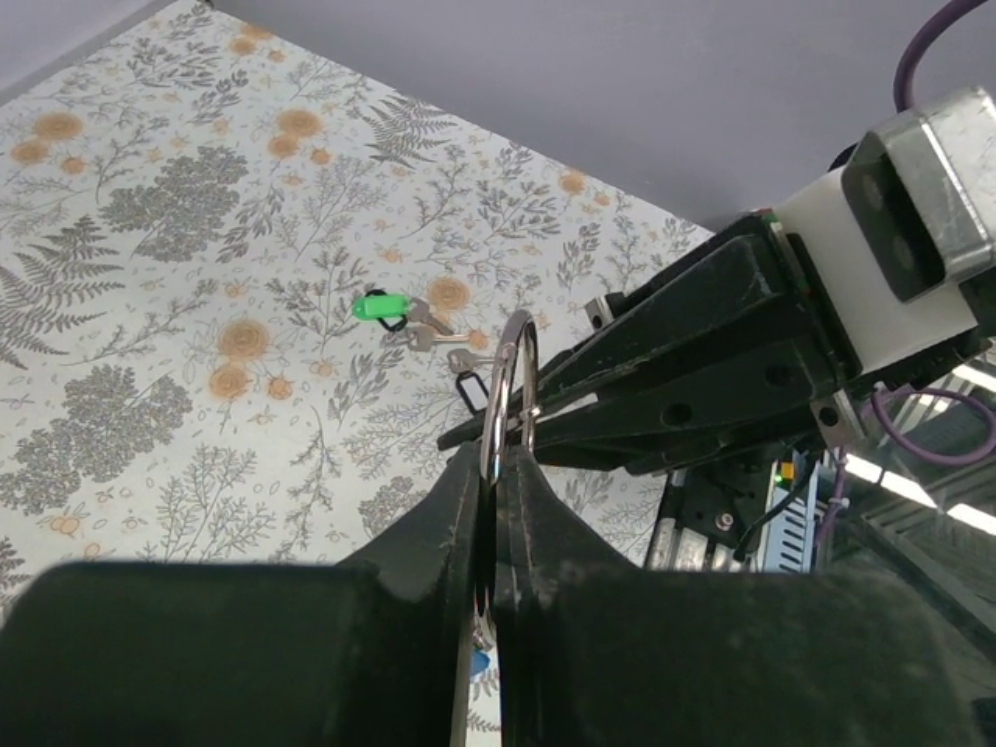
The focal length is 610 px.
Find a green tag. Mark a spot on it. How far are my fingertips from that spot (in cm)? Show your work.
Where the fingertips would meet: pixel (486, 457), depth ≈ 14.9 cm
Green tag: pixel (371, 307), depth ≈ 53.1 cm
Ahead = object depth − fingertip depth = 53.1 − 14.9 = 38.2 cm
Right of the fingertips ≈ -11.1 cm
Down from the fingertips ≈ -8.4 cm
Total distance = √(ahead² + right² + down²) = √(38.2² + (-11.1)² + (-8.4)²) = 40.7 cm
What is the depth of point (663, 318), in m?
0.194
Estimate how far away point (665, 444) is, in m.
0.226
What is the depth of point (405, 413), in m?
0.492
